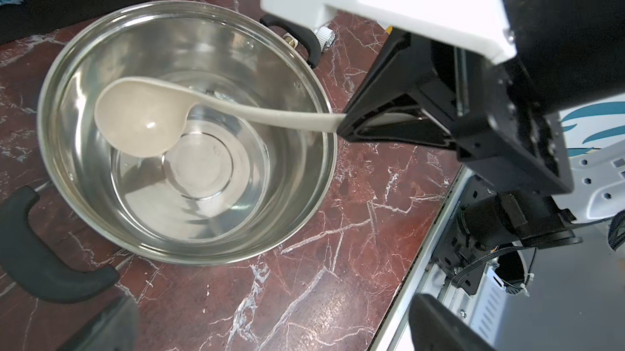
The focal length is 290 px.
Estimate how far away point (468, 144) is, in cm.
10.1
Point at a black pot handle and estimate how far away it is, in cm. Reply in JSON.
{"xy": [41, 262], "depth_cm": 16.9}
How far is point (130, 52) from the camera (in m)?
0.30
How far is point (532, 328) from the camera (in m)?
0.41
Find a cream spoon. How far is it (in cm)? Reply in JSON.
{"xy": [141, 123], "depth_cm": 28.7}
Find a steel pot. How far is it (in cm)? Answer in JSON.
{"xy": [66, 119], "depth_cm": 23.9}
